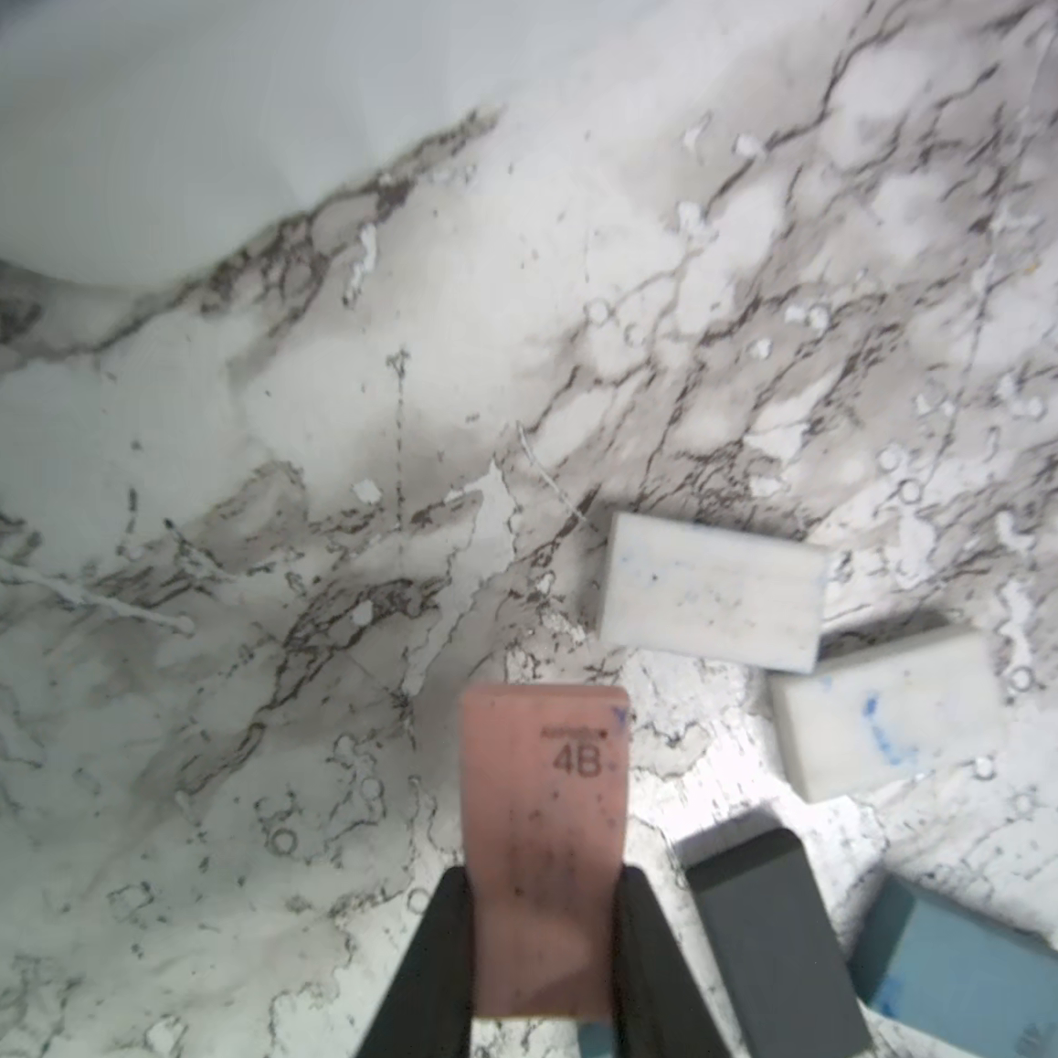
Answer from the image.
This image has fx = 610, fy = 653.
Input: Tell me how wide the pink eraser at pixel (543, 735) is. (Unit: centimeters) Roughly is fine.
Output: 2
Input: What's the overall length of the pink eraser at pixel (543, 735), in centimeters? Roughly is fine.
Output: 4
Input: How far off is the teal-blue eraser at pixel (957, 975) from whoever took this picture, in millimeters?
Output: 127
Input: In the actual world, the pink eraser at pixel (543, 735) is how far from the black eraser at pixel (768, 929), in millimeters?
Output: 80
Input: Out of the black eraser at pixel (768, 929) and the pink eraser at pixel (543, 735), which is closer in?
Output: pink eraser
